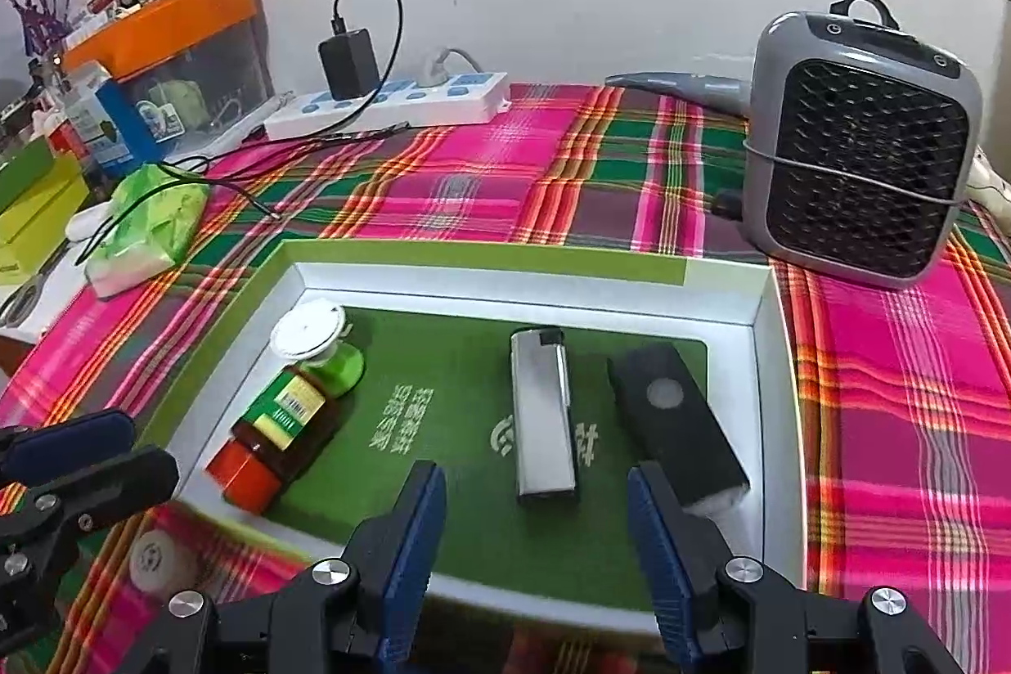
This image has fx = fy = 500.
Does the part of the white-lidded green container at pixel x=311, y=332 fall inside the left half of the frame?
yes

Of the two ends of the x-interval covering the grey fan heater and the black block at pixel x=675, y=426, which, right or left, is set by the black block at pixel x=675, y=426?
left

If you scanned the image starting at its right edge, which would you reach last, the red cap at pixel x=244, y=476 or the grey fan heater?
the red cap

Scanning this photo from top to bottom, which do you reach first, the grey fan heater or the silver lighter?
the grey fan heater

